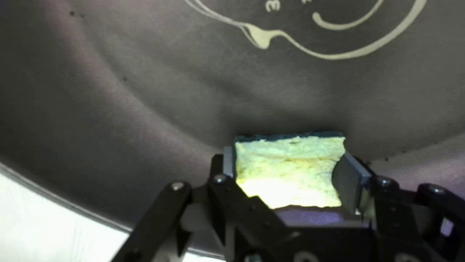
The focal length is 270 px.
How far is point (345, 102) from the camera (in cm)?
14.4
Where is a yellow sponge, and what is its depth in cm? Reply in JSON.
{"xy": [290, 156], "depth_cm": 15.1}
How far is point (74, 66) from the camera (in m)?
0.137
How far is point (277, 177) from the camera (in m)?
0.156
